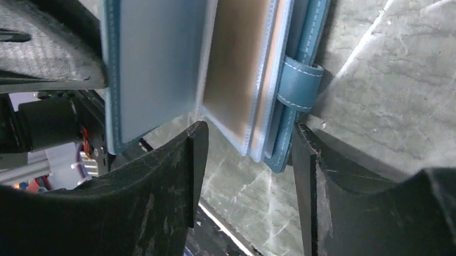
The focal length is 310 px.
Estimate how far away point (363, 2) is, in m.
0.124
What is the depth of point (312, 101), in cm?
13.9
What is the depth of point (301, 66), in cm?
13.4
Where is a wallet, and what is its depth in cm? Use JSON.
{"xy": [213, 14], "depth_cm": 16.5}
